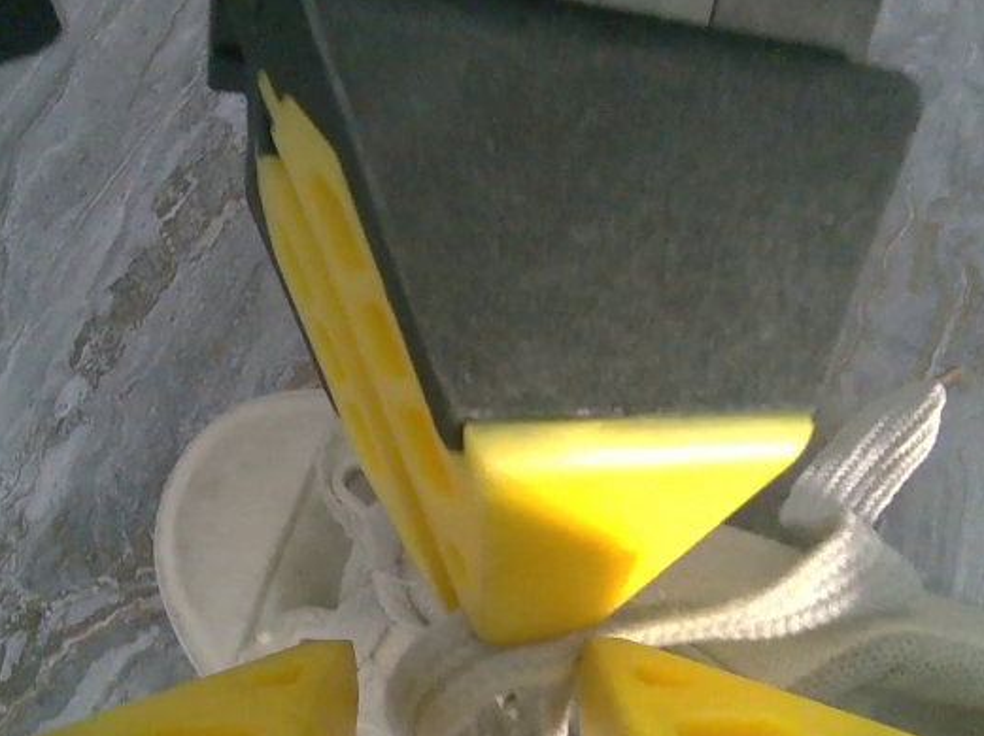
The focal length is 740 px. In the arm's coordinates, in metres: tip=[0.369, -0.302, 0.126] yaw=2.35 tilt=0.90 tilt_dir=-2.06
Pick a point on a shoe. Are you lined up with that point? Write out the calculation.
Shoe: at (231, 519)
Going straight down, the gripper lands at: (467, 683)
Gap right in the image ≈ -0.079 m
Gap up in the image ≈ 0.040 m
Image right, in the arm's axes = (cos(yaw), sin(yaw)) = (cos(2.35), sin(2.35)) = (-0.703, 0.711)
Image up, in the arm's axes = (-sin(yaw), cos(yaw)) = (-0.711, -0.703)
Move = gap right × image right + gap up × image up = -0.079 × (-0.703, 0.711) + 0.040 × (-0.711, -0.703) = (0.027, -0.084) m
Goal = tip + move = (0.369, -0.302) + (0.027, -0.084) = (0.396, -0.386) m
Length of the move = √(0.027² + (-0.084)²) = 0.088 m
Lined up (within 0.02 m)? 0.088 ≥ 0.02, so no
